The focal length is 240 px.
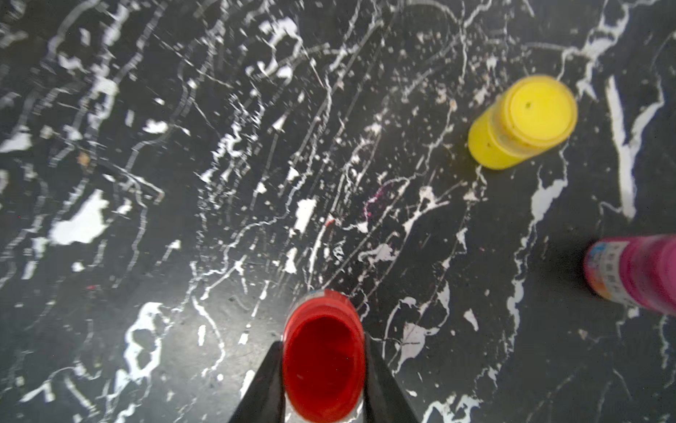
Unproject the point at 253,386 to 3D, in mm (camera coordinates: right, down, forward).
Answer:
(-24, 45, 66)

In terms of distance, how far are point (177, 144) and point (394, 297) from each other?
0.160 meters

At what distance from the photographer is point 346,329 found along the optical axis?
85mm

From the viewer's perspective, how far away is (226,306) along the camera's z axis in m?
0.141

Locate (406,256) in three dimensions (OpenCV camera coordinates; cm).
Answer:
(3.9, 2.4, 14.4)

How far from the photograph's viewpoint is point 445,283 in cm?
14.2

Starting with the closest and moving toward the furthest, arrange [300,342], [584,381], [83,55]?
[300,342]
[584,381]
[83,55]

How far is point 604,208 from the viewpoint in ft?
0.486

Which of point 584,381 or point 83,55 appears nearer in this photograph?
point 584,381

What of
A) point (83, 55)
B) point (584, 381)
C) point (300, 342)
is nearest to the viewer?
point (300, 342)

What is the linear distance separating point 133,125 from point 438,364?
0.230m

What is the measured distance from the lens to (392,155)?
15.1 cm

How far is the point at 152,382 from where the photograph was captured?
0.136 m

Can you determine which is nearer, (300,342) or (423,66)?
(300,342)

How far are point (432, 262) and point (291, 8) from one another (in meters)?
0.175

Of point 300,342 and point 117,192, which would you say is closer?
point 300,342

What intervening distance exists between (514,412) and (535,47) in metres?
0.199

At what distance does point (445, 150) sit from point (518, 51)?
0.249 ft

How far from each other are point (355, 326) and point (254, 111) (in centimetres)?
13.3

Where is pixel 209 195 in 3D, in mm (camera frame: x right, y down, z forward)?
(-80, -9, 148)

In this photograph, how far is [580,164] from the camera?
151mm

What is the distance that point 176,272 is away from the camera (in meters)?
0.143

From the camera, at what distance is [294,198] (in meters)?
0.147
